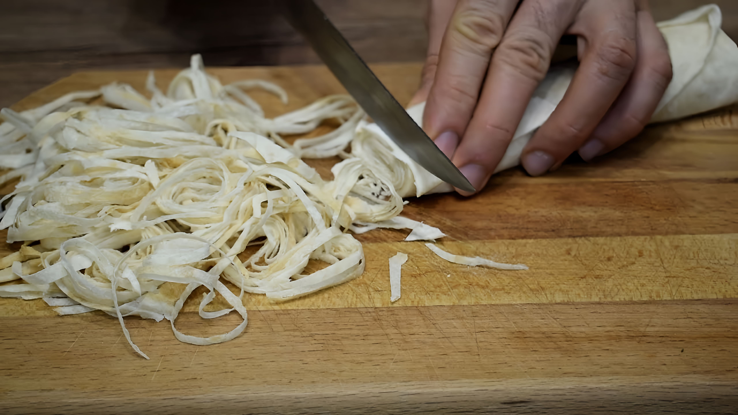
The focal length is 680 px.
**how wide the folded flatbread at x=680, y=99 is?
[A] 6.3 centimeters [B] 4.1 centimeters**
[B] 4.1 centimeters

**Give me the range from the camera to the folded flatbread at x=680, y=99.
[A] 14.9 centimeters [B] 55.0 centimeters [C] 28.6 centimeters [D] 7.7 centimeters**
[C] 28.6 centimeters

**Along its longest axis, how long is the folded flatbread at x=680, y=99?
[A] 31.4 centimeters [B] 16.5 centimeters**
[B] 16.5 centimeters

